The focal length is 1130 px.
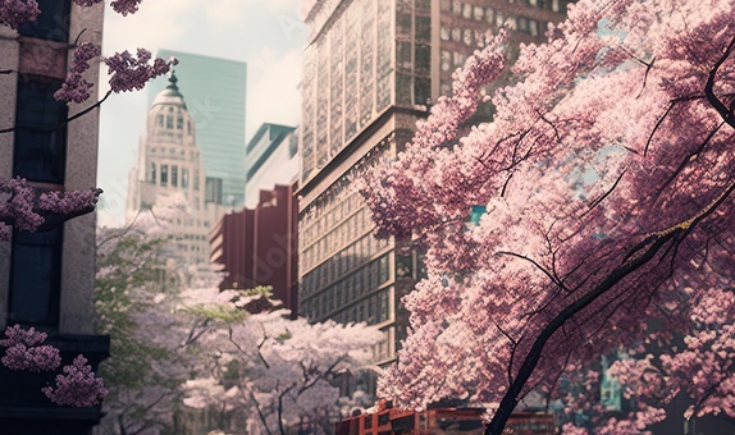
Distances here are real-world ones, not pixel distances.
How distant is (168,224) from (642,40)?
37.4 m

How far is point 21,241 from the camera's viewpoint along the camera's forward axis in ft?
79.0

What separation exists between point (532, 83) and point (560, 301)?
181 inches

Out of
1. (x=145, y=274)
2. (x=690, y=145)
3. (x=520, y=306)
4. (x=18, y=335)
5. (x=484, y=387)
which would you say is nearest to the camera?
(x=18, y=335)

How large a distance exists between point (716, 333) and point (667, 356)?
8.12ft

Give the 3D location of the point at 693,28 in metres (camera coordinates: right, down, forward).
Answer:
(5.61, -3.25, 19.06)

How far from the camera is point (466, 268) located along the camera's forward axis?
28.1 m

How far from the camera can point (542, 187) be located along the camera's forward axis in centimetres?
2648

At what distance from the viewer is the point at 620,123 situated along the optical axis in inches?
915

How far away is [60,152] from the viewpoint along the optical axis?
24561mm

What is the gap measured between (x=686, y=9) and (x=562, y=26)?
13.9 feet

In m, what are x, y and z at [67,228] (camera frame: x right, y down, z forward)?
(-6.34, 0.22, 24.25)

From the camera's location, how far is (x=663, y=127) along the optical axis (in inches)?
858

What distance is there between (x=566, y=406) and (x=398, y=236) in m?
41.0

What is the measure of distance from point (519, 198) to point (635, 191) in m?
4.25

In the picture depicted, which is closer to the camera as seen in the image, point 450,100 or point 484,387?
point 450,100

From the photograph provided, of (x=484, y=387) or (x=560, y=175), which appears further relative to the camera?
(x=484, y=387)

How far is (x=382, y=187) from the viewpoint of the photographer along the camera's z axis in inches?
1017

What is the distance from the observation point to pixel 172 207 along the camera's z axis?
55.0m

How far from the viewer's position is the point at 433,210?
25.2m

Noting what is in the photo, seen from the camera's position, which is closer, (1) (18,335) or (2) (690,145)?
(1) (18,335)

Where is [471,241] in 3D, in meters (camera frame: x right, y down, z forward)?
(2.57, 0.58, 27.63)

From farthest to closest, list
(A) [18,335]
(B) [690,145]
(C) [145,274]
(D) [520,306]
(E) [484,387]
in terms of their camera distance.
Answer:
(C) [145,274]
(E) [484,387]
(D) [520,306]
(B) [690,145]
(A) [18,335]
